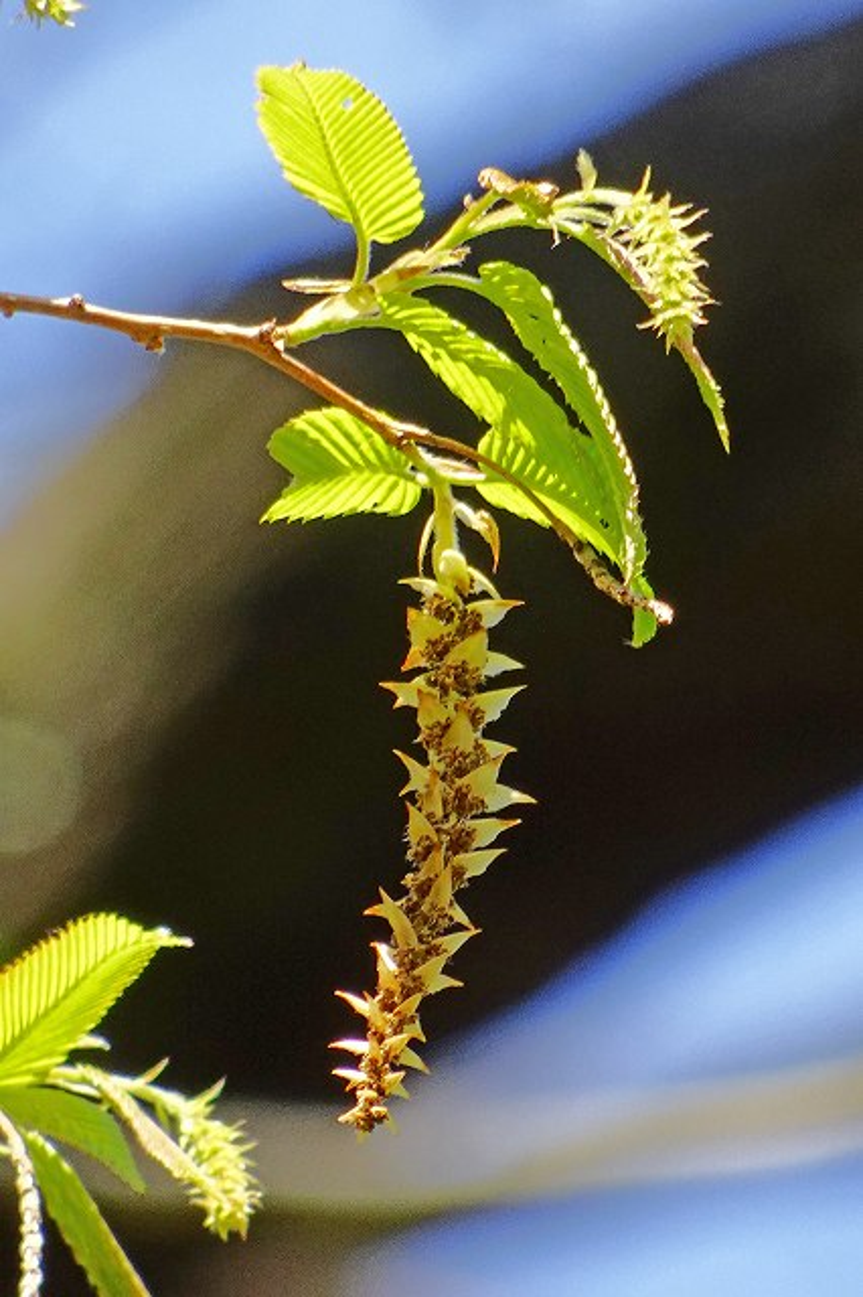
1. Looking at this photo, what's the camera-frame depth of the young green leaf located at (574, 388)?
approx. 0.184m
